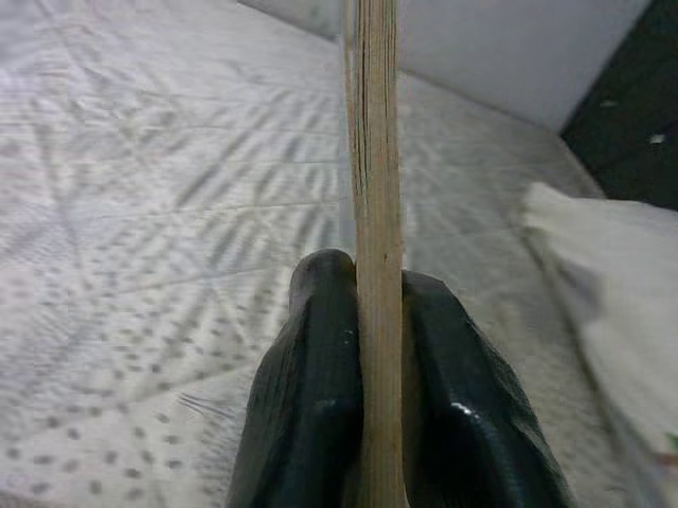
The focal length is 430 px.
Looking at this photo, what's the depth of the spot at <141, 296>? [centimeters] 36.7 centimeters
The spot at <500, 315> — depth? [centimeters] 53.1 centimeters
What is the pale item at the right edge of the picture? It looks like a piece of white cloth, possibly folded.
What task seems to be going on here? The gripper seems to be holding a thin, layered item that looks like a book, perhaps to pick it up or move it.
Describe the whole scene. Two dark gripper fingers hold a thin, tan, layered item edge-on in the middle of the view. Behind it is a broad, light surface covered in a patterned, wrinkled fabric, with a white cloth-like item on the right. A pale wall and a dark area are at the top right.
